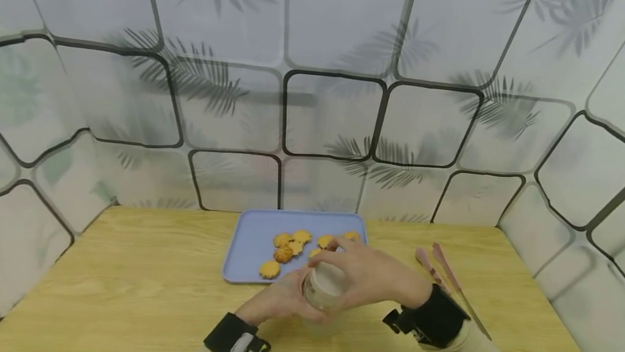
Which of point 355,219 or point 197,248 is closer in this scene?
point 197,248

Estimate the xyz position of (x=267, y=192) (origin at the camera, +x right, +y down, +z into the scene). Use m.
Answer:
(-0.104, 0.043, 0.714)

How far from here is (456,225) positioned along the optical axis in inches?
29.74

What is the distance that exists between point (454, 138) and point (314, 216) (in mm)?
376

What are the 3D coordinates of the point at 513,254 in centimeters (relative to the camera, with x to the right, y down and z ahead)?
(48.8, 21.2, 67.9)

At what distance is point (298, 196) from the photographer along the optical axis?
0.722m

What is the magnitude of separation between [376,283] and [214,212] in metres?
0.503

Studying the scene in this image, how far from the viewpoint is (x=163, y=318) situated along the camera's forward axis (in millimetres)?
521

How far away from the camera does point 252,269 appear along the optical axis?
60.7cm

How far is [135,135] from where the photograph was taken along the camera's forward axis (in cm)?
61.1

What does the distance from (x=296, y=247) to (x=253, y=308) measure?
21.6 cm

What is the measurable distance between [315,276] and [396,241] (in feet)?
1.025

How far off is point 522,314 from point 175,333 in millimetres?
639

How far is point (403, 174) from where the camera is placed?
2.220 ft

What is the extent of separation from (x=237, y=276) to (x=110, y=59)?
1.561 feet

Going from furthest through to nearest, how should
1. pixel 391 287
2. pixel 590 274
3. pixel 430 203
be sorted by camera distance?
pixel 430 203 → pixel 590 274 → pixel 391 287

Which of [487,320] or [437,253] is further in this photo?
[437,253]

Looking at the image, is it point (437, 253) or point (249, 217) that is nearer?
point (437, 253)

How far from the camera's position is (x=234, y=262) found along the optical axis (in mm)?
619

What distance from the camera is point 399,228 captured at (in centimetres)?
73.3

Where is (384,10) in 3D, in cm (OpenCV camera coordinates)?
(11.6, -29.4, 47.7)

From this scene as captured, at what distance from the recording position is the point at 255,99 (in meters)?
0.577

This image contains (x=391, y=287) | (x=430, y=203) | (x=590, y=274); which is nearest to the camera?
(x=391, y=287)
